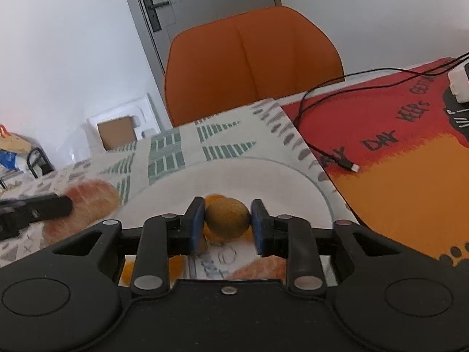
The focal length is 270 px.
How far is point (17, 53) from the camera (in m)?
1.351
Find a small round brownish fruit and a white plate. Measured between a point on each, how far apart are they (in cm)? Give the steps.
Small round brownish fruit: pixel (226, 214), depth ≈ 12.1 cm
White plate: pixel (285, 190), depth ≈ 23.3 cm
Gap across the image ≈ 5.2 cm
Depth gap = 23.3 − 12.1 = 11.2 cm
Distance = √(gap across the image² + depth gap²) = √(5.2² + 11.2²) = 12.3 cm
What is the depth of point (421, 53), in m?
0.609
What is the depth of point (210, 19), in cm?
151.3
